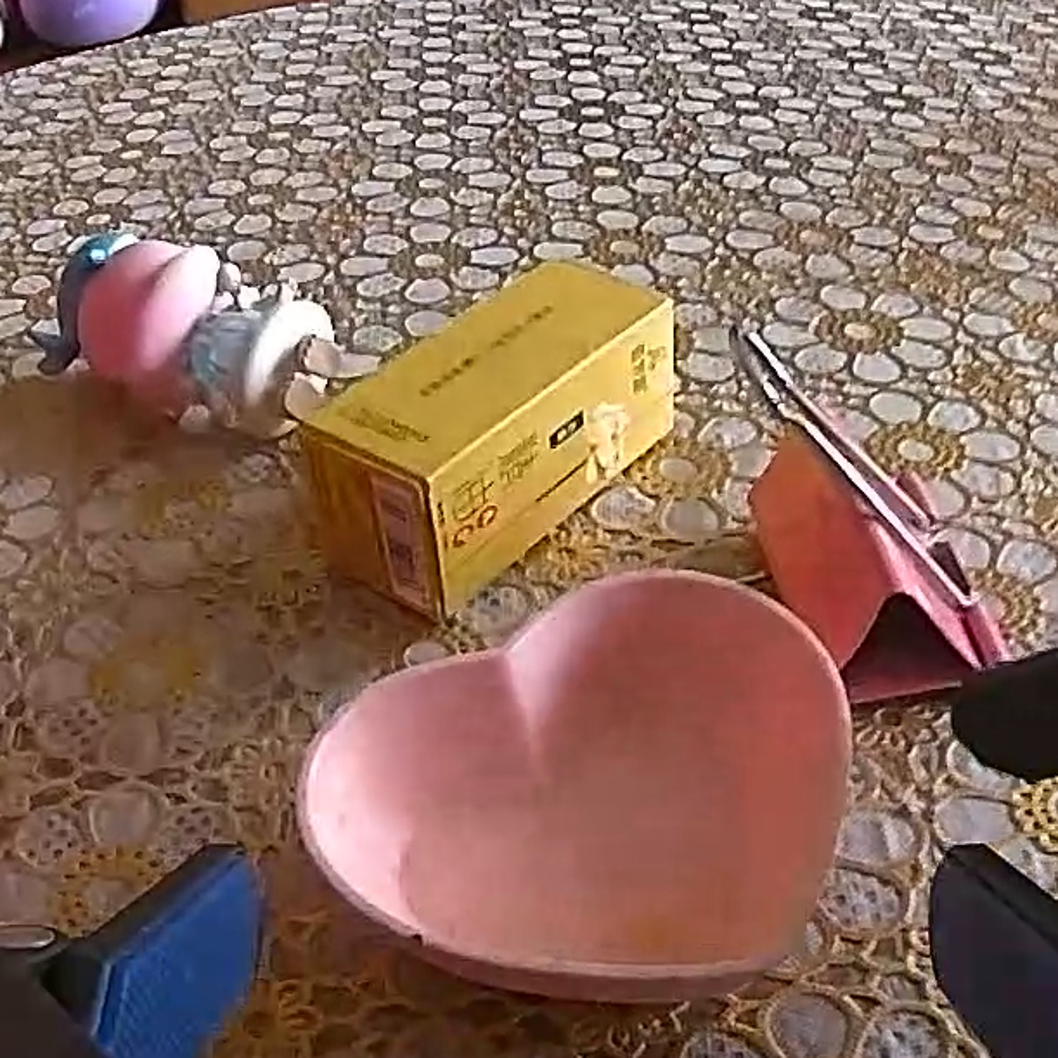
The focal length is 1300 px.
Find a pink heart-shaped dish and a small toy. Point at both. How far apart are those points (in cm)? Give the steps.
Pink heart-shaped dish: at (606, 804), depth ≈ 18.3 cm
Small toy: at (163, 319), depth ≈ 25.3 cm
Gap in the image plane ≈ 12.3 cm
Depth gap = 25.3 - 18.3 = 7.0 cm
Distance = √(gap in the image plane² + depth gap²) = √(12.3² + 7.0²) = 14.2 cm
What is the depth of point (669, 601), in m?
0.188
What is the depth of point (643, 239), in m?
0.324
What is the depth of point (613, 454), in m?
0.243
